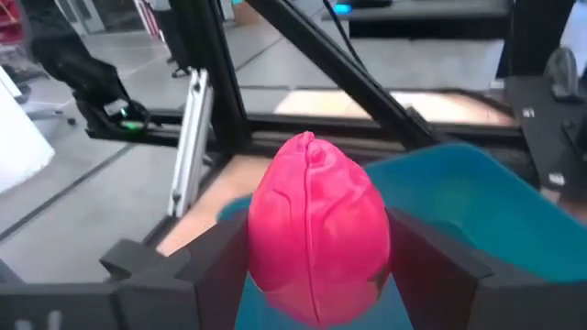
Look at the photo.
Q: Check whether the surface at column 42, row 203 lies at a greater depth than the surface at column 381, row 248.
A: yes
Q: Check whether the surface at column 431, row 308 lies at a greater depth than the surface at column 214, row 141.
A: no
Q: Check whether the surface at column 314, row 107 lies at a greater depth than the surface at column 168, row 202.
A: yes
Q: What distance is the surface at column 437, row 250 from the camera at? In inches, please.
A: 2.8
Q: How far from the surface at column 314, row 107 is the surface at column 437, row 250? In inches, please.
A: 14.4
